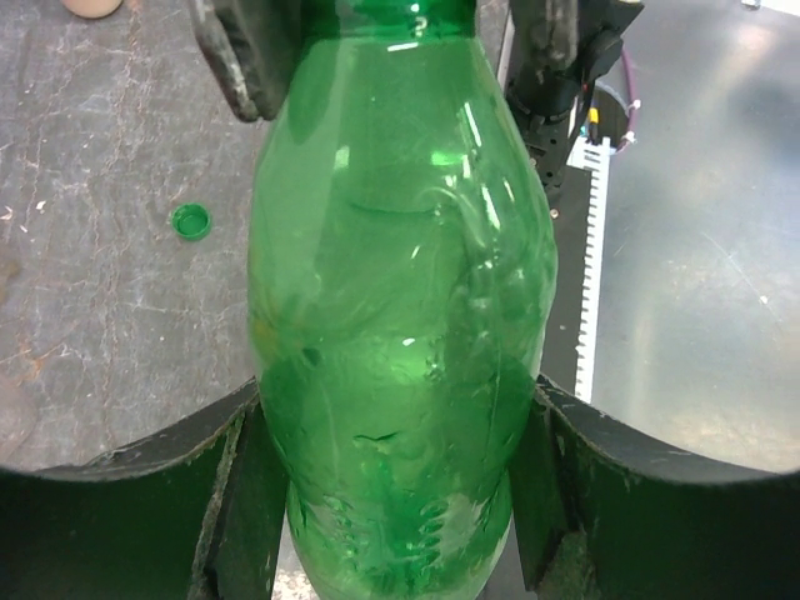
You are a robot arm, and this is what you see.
the green cap seen at (190, 218) camera depth:
41 cm
the green cap seen at (190, 218) physical width:
3 cm
depth reading for the green bottle seen at (401, 261):
8 cm
